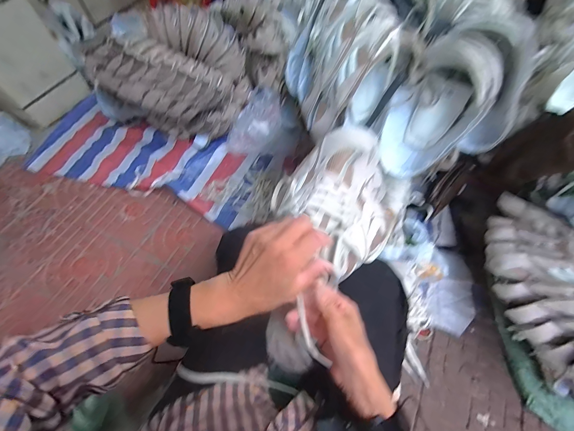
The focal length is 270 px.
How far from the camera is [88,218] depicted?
1.00 meters

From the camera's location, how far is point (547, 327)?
0.62 m

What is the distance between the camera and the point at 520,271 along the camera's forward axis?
0.67 meters

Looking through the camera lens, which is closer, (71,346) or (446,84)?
(71,346)

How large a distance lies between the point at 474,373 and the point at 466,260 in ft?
1.10

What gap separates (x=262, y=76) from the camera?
1.14 m

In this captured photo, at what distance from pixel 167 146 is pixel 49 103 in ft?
1.75

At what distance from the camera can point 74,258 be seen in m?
0.93

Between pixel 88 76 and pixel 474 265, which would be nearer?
pixel 474 265

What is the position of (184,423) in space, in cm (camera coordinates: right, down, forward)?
(-12.8, 26.0, 33.3)

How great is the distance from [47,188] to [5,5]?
609 mm

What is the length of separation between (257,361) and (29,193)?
1.17 meters

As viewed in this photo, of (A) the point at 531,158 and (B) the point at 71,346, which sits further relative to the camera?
(A) the point at 531,158

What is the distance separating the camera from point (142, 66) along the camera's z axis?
35.66 inches

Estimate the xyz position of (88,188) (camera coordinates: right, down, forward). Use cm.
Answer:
(-78.9, -10.6, 105.6)

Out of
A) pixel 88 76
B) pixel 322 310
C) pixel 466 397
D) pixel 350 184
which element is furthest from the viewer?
pixel 88 76

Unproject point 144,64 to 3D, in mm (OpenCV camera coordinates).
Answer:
(-480, -509, 897)

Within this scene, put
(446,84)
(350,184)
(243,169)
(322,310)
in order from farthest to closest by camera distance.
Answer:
(243,169) → (446,84) → (350,184) → (322,310)

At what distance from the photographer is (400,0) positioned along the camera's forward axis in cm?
51.7

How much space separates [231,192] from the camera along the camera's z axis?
1.04 meters

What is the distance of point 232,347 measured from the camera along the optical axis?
41.1 cm

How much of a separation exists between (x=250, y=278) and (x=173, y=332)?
90 millimetres

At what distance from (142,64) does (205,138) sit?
32.4 centimetres
